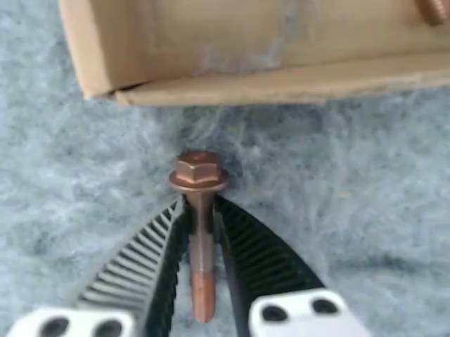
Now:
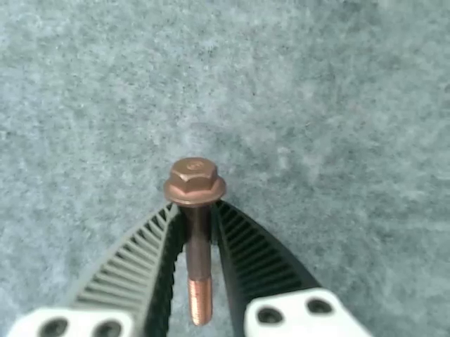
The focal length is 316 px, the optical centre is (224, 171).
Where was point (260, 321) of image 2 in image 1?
on the gripper
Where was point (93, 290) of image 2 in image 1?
on the gripper
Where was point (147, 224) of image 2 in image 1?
on the gripper
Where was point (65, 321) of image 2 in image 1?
on the gripper
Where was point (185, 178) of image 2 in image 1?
moved
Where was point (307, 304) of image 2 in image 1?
on the gripper
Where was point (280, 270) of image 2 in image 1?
on the gripper
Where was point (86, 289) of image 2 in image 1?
on the gripper
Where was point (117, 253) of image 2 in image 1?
on the gripper
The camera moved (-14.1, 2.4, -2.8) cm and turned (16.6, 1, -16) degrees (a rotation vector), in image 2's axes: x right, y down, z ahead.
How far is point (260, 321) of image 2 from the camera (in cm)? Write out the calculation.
Match in image 1: it moves with the camera, so can't triangulate
Estimated depth ≈ 7.3 cm
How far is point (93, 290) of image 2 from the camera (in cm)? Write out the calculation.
Match in image 1: it moves with the camera, so can't triangulate
Estimated depth ≈ 8.3 cm
